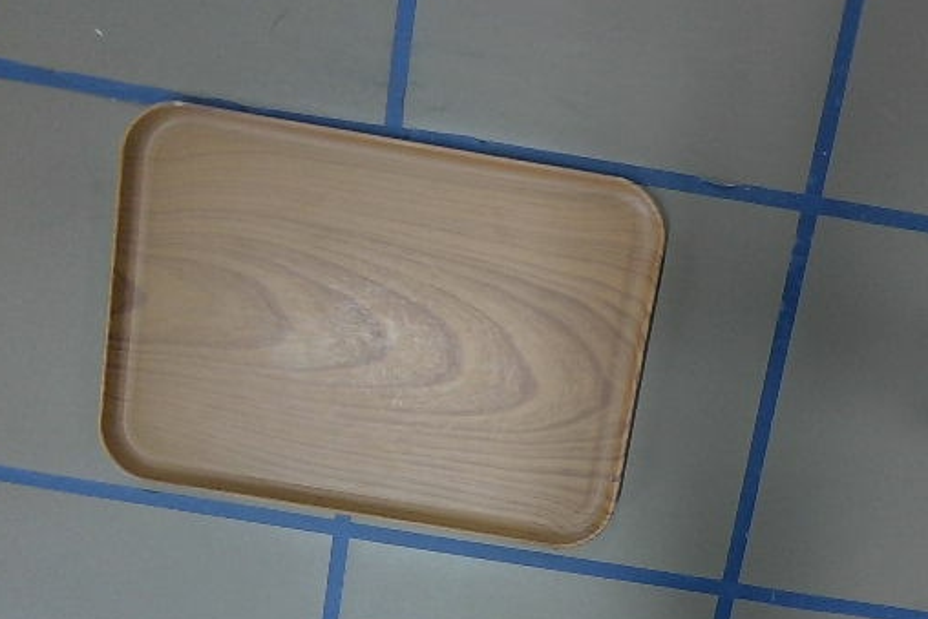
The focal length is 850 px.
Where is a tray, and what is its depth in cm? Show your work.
Location: (369, 324)
Edge pixels: (114, 283), (640, 370)
Size in pixels = √((640 - 114)² + (370 - 283)²) = 533 px
Physical size ≈ 31.1 cm
Distance from the camera = focal length × physical size / size in pixels = 850 × 31.1 / 533 = 49.6 cm
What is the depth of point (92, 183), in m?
0.49
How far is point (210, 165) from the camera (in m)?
0.48
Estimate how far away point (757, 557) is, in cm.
52.6
